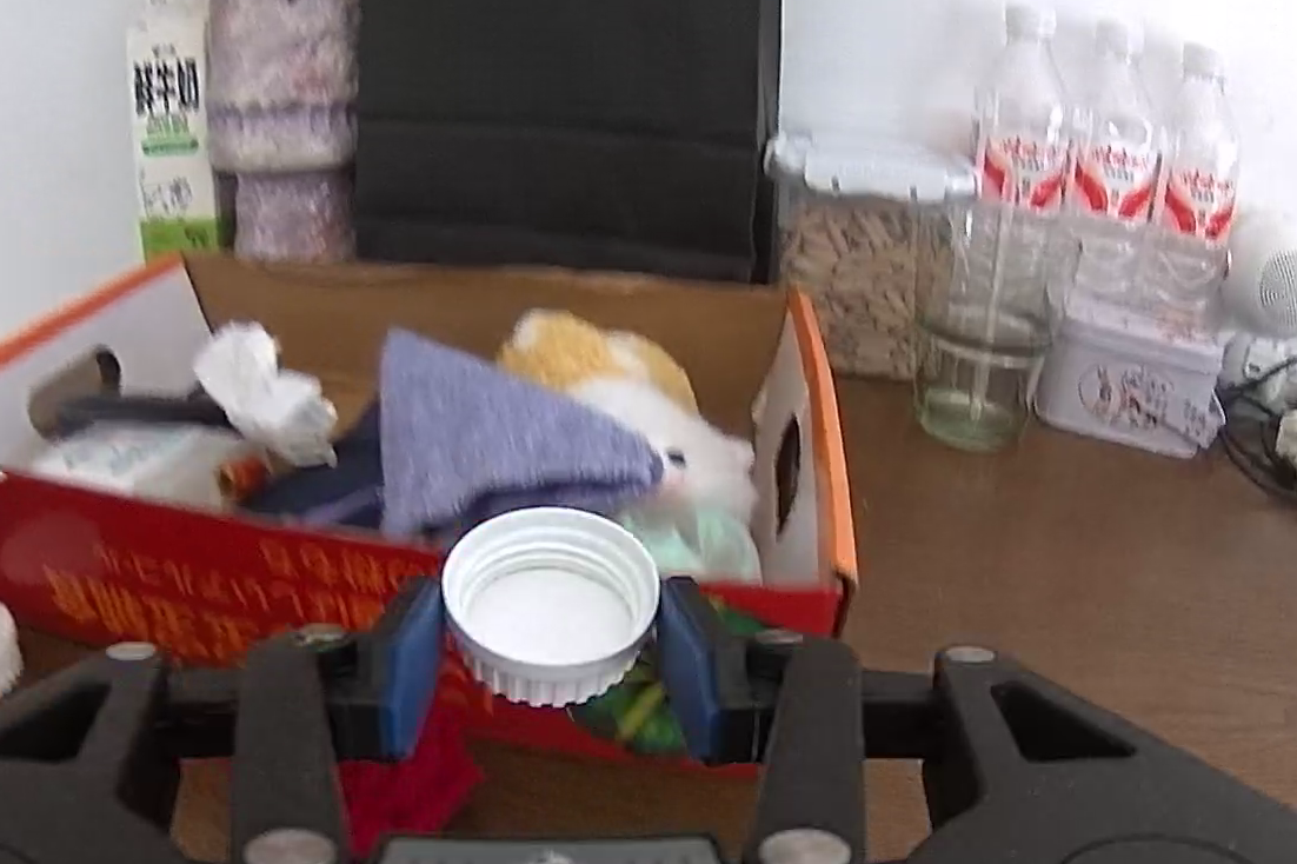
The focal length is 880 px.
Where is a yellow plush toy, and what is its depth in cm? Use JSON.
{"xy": [558, 350], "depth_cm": 32.4}
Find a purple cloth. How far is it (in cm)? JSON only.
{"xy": [473, 440], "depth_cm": 26.9}
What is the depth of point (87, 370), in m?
0.370
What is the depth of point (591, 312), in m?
0.414
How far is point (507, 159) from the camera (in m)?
0.511
